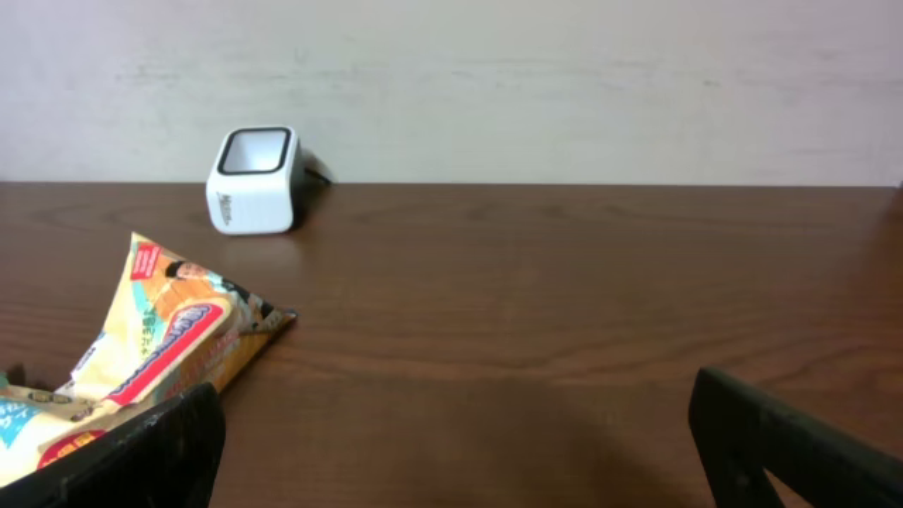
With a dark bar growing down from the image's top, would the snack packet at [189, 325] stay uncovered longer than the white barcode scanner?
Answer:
yes
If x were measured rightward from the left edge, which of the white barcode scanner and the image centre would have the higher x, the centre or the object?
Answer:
the centre
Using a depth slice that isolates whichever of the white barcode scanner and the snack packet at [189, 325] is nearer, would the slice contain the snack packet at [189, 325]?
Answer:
yes
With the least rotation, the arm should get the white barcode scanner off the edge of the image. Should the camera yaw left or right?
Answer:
right
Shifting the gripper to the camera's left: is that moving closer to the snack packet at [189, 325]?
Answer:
yes
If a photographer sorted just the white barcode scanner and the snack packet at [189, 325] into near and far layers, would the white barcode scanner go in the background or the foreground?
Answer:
the background
